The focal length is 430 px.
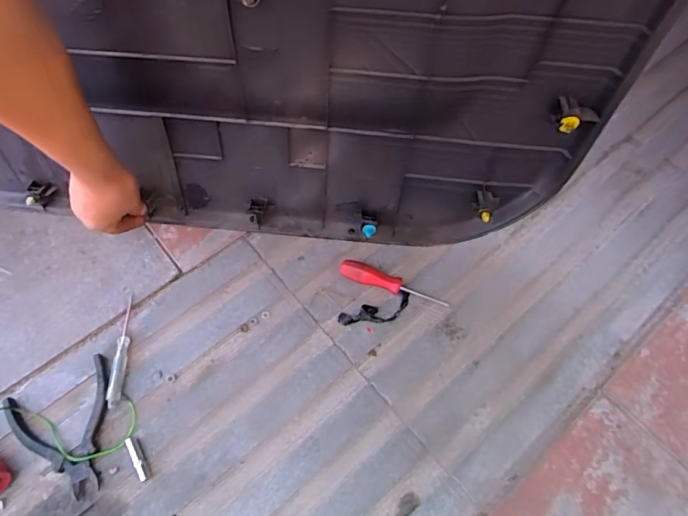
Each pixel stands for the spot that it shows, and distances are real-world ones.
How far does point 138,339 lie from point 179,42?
1.155 feet

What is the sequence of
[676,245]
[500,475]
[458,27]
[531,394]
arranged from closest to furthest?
[458,27]
[500,475]
[531,394]
[676,245]

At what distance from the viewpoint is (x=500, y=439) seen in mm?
506

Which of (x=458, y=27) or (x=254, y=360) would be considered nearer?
(x=458, y=27)

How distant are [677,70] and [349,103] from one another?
0.726 m

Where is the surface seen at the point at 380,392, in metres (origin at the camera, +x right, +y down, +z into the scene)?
(0.043, 0.162, 0.527)

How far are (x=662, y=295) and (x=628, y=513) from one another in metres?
0.283

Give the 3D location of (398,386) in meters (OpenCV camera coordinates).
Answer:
(0.065, 0.155, 0.533)

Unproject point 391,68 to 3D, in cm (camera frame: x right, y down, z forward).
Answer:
(4.6, -18.8, 43.6)

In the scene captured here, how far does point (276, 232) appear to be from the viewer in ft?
2.034

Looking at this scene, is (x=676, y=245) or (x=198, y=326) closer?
(x=198, y=326)

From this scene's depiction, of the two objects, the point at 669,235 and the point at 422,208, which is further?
the point at 669,235

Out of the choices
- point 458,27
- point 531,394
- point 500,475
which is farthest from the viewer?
point 531,394

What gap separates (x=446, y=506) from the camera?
0.474 metres

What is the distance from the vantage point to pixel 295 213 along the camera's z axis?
0.607 m

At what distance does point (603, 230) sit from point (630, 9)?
35.0 centimetres

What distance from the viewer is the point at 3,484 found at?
0.441m

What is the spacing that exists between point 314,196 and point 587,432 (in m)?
0.432

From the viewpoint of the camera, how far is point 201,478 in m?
0.471

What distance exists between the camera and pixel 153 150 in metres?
0.546

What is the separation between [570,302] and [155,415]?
54.3 centimetres

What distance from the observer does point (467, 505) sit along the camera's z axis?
1.560 ft

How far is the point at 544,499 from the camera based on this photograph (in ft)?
1.572
